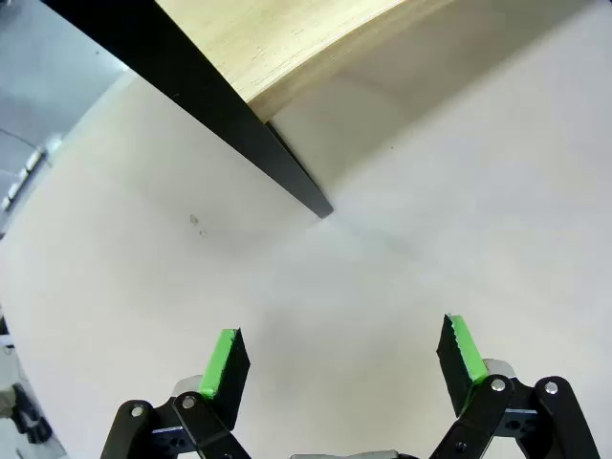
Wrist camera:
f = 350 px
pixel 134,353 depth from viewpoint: 26.2 cm
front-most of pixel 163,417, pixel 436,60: pixel 163,417
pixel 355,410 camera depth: 22.5 cm
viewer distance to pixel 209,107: 9.6 cm
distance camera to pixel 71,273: 28.4 cm
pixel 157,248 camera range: 26.6 cm
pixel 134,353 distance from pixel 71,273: 10.7 cm
